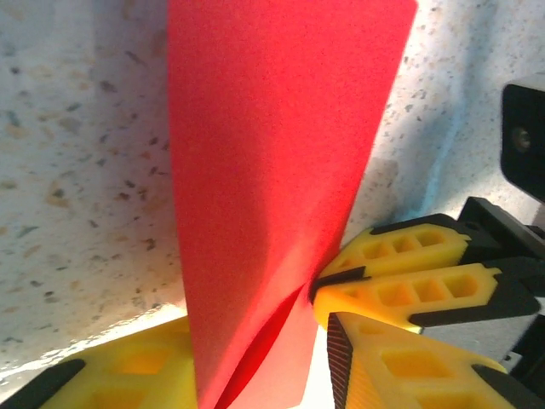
From where the picture was taken, the surface at (284, 45) is about 8.0 centimeters away.
A string stretched from the surface at (542, 192) to the surface at (400, 19) would measure 8.6 centimeters.
The range from the camera to the surface at (542, 192) is 12.6 centimeters.
